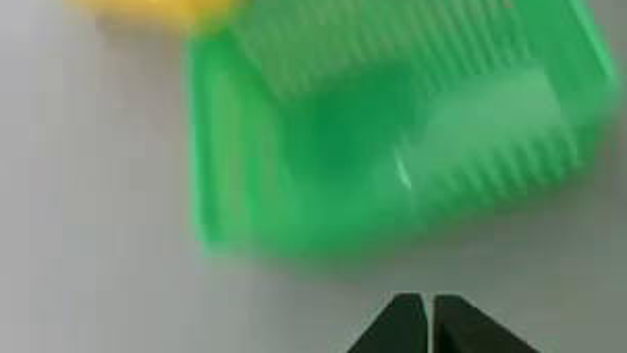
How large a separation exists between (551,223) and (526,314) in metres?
0.034

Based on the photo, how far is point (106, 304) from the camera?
31.4 centimetres

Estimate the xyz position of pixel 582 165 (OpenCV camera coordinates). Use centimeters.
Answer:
(9.3, -0.4, 22.6)

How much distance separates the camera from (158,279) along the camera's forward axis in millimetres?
306

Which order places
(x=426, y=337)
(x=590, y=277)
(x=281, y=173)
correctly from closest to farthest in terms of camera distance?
(x=426, y=337)
(x=590, y=277)
(x=281, y=173)

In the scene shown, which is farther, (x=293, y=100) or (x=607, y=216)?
(x=293, y=100)

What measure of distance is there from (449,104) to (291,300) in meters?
0.101

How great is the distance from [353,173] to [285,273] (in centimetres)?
5.0

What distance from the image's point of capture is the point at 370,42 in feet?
0.970

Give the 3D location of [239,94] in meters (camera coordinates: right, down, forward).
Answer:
(-0.032, -0.036, 0.300)

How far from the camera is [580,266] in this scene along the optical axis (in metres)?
0.218

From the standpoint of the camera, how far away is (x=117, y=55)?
15.91 inches

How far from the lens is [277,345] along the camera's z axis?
0.261 meters

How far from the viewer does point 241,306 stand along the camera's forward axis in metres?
0.278

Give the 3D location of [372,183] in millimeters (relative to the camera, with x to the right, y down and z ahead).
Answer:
(24, 3, 272)

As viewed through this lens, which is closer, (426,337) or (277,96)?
(426,337)

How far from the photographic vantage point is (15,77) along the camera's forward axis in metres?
0.439

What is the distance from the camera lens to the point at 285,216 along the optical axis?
281 millimetres

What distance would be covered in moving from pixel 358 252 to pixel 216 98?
87 millimetres

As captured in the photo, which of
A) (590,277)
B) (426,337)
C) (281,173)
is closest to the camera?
(426,337)

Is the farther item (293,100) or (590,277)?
(293,100)

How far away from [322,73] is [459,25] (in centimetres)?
6.4

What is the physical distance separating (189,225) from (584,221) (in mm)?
174
